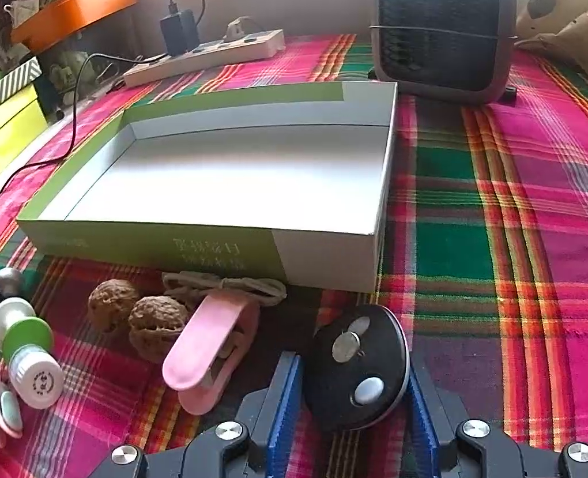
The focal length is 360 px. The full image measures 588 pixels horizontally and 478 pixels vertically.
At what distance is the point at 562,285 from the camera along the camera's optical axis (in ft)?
0.42

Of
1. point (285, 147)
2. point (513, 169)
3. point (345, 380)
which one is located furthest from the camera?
point (285, 147)

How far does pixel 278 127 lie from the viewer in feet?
0.85

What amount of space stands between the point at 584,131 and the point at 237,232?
0.29 meters

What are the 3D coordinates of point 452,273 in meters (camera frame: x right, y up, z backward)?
(0.070, -0.015, -0.145)

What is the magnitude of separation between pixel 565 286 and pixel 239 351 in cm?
14.7

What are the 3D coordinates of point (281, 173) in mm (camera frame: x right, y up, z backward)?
(-8, 40, -217)

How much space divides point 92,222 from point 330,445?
153 mm

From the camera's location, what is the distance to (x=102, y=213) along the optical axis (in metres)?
0.23

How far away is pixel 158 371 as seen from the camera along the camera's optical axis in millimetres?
139

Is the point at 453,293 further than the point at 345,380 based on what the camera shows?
Yes

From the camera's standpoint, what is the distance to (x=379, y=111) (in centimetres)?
23.0

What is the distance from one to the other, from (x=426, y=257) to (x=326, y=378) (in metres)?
0.08

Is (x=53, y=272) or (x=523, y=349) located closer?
(x=523, y=349)

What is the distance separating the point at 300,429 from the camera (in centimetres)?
11.2

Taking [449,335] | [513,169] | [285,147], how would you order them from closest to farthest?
[449,335]
[513,169]
[285,147]

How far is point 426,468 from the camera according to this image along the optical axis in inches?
2.67

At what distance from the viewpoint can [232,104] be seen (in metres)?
0.26

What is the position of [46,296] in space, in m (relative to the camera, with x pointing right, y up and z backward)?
(-0.163, -0.032, -0.189)

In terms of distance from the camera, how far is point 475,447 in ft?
0.20

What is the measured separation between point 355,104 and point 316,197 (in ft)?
0.28

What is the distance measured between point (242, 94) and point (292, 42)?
0.984ft

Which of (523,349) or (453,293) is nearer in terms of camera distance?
(523,349)
